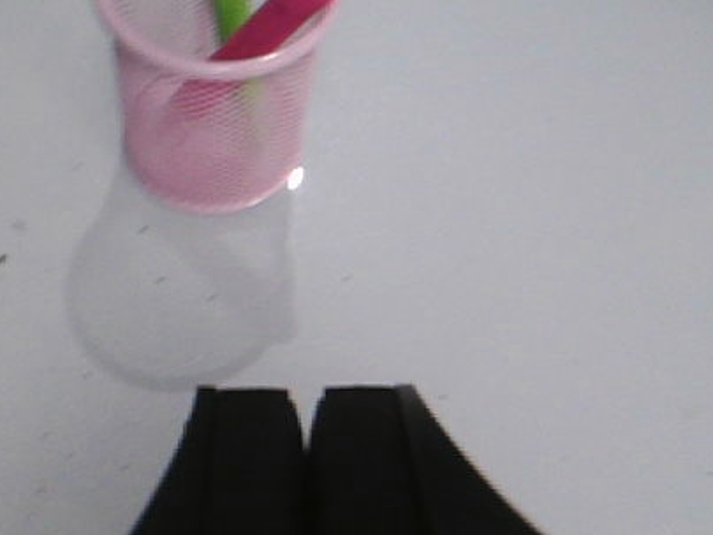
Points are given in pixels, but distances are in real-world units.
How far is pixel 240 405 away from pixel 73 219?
0.275 m

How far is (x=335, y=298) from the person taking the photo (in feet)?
1.195

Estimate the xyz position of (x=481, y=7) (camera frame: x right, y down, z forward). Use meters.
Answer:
(0.065, -0.135, 0.452)

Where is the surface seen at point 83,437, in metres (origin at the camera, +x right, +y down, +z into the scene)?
(-0.102, 0.064, 0.323)

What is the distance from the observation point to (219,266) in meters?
0.362

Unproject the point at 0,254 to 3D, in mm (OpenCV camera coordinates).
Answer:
(-147, -5, 350)

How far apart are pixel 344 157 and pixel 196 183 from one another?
2.97 inches

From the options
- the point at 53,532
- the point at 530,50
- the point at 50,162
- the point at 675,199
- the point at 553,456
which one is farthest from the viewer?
the point at 530,50

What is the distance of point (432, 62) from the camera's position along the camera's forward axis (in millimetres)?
430

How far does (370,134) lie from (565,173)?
0.303 feet

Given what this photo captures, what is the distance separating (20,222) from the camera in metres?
0.357

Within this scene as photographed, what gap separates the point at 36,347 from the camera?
1.099ft

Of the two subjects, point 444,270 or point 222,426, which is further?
point 444,270

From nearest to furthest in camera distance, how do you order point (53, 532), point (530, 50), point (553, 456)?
point (53, 532) → point (553, 456) → point (530, 50)

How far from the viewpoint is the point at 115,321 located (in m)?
0.345

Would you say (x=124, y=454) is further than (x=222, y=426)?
Yes

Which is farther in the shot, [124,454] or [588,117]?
[588,117]

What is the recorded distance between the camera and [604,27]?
458 mm

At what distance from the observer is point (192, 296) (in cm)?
35.5

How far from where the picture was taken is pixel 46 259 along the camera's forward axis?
35.2 cm

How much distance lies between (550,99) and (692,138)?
7.0cm

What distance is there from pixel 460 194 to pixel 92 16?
19.8 centimetres

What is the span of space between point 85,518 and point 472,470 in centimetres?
24.9
